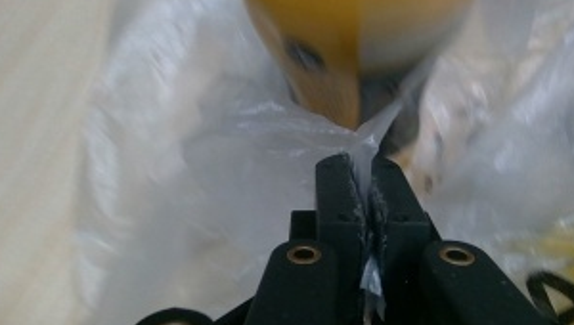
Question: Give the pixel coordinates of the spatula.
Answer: Not in this picture

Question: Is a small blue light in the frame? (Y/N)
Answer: N

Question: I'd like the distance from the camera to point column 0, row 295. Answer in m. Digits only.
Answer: 0.208

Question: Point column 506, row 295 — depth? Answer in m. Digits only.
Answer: 0.060

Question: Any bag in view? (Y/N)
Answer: Y

